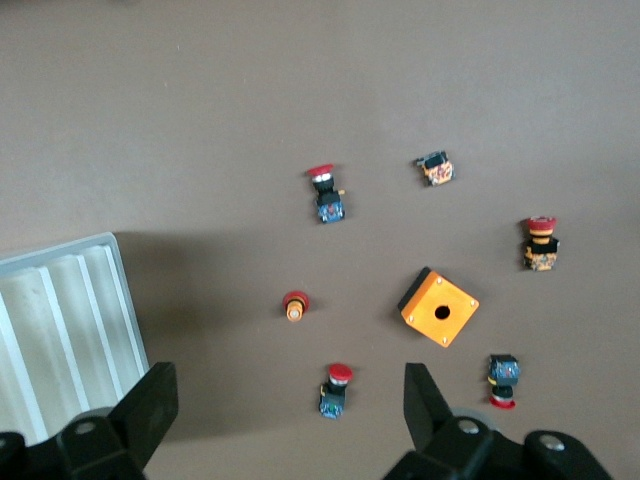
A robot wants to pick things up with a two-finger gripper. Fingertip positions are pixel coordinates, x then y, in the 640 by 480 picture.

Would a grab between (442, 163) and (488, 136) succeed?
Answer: No

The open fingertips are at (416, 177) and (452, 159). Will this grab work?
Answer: Yes

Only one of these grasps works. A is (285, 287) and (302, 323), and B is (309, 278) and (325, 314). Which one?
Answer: A

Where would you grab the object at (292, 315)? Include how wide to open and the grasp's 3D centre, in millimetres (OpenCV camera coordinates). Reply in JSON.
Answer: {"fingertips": [[281, 304], [310, 307]], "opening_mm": 44, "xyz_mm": [-40, 91, 571]}

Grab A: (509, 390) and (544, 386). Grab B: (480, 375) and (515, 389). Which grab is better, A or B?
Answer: B

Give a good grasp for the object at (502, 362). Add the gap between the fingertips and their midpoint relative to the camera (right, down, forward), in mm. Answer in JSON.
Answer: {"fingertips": [[476, 383], [522, 381]], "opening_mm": 73, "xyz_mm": [278, 217, 606]}

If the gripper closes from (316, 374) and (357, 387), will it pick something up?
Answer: Yes

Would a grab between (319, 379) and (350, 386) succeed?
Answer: Yes

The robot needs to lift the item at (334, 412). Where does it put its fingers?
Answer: [[315, 384], [351, 391]]

